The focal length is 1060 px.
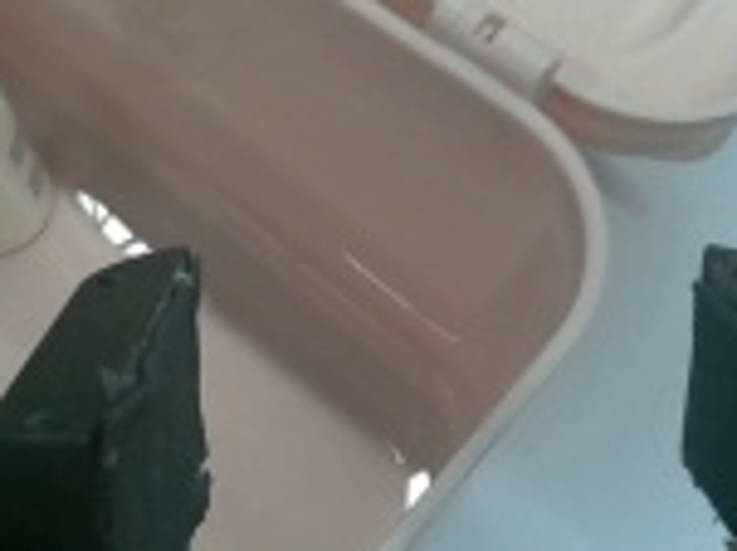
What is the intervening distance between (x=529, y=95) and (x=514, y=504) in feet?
0.415

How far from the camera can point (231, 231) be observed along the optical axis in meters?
0.276

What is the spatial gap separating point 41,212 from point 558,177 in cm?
16.7

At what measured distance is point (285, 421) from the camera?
0.261m

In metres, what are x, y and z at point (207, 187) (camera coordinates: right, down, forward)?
(-0.042, -0.023, 0.274)

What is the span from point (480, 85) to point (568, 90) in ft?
0.048

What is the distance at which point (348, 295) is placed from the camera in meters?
0.262

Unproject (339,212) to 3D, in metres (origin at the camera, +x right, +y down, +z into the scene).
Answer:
(-0.006, -0.014, 0.231)

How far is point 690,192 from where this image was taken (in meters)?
0.293

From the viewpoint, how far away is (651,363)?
273 mm

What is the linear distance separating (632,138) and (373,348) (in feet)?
0.368

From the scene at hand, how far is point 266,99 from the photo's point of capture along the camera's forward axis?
8.50 inches

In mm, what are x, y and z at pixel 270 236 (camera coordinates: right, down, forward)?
(-25, -10, 269)

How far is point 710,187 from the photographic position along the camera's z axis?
0.294 meters

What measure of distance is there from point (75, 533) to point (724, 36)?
0.520 feet

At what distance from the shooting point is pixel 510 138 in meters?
0.159

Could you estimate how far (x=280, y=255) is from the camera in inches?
10.68

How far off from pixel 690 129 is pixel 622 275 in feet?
0.400
